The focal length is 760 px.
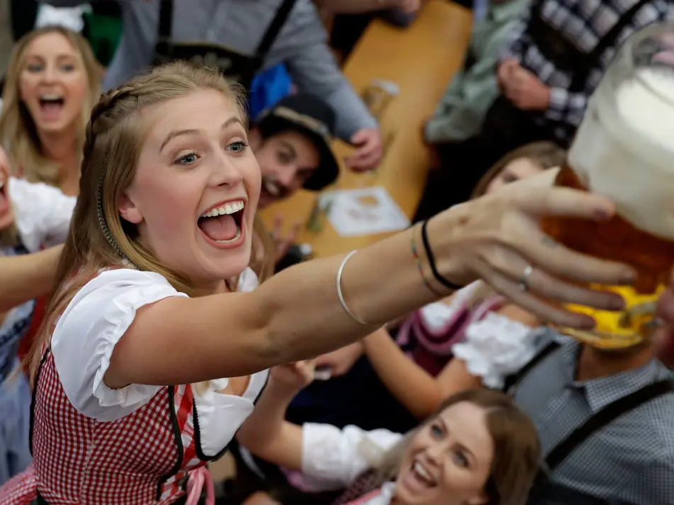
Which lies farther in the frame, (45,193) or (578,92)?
(578,92)

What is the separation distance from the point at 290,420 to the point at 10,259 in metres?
1.04

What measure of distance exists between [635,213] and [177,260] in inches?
25.3

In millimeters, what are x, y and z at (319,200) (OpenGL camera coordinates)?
(-65, 188, -2762)

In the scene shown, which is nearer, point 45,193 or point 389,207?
point 45,193

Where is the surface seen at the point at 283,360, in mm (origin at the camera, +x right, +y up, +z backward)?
(-56, -113, -790)

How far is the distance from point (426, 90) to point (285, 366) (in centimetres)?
216

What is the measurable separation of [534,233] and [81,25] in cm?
270

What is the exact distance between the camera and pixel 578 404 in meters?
1.80

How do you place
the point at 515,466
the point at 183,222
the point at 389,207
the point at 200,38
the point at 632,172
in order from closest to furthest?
the point at 632,172 < the point at 183,222 < the point at 515,466 < the point at 200,38 < the point at 389,207

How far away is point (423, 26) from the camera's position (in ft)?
12.3

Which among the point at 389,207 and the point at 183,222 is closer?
the point at 183,222

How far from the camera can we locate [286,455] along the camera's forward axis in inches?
72.9

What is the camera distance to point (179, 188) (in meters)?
1.03

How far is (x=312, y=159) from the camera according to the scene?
2.46m

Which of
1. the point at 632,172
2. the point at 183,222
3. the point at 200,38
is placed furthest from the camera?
the point at 200,38

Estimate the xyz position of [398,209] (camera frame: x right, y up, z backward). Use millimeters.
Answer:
(229, 160, -2835)

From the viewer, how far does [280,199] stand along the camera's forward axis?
8.16 feet

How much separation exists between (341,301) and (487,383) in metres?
1.37

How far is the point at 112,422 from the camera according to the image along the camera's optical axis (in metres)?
1.08

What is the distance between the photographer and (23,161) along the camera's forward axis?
2.22 metres

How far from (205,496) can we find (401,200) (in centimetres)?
166

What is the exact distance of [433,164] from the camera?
312 cm
